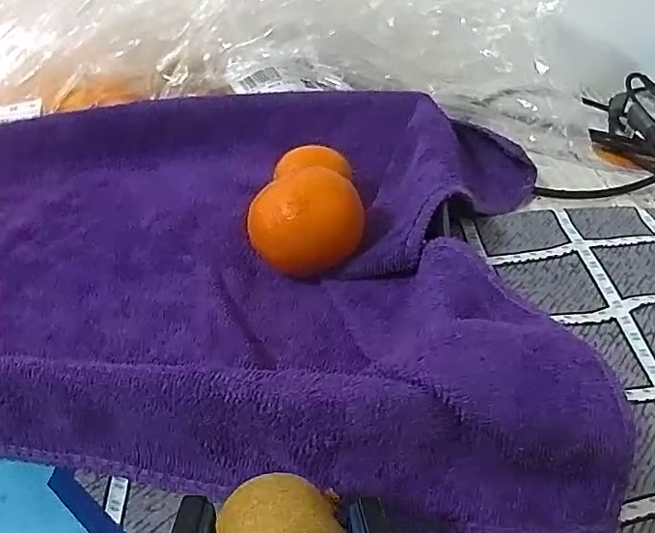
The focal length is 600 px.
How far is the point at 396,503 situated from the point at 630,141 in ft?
0.946

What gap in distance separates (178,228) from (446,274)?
0.438ft

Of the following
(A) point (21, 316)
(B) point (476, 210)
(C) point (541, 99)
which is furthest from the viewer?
(C) point (541, 99)

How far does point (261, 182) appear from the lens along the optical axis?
0.940ft

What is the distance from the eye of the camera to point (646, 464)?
0.477 ft

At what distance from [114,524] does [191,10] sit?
34.2 cm

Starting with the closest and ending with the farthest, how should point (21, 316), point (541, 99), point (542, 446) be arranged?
point (542, 446)
point (21, 316)
point (541, 99)

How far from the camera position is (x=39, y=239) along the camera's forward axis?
0.261 meters

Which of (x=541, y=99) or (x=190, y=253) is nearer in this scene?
(x=190, y=253)

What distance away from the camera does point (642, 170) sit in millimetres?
300

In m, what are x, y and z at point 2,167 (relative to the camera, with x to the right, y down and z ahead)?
(-0.195, -0.067, 0.322)

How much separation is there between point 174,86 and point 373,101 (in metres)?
0.126

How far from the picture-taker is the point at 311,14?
354 mm

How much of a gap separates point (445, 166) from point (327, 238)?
0.188ft

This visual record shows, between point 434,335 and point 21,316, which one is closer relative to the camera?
point 434,335

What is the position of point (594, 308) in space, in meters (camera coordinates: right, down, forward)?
(0.098, 0.012, 0.204)

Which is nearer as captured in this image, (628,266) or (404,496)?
(404,496)

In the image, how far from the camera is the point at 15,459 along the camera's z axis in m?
0.159

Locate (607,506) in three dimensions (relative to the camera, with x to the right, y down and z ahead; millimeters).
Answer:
(73, 58, 130)

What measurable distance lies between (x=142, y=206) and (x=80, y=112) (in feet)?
0.306

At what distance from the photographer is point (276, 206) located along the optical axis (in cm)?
20.6

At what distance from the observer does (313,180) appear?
0.208m

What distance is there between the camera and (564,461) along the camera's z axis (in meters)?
0.129
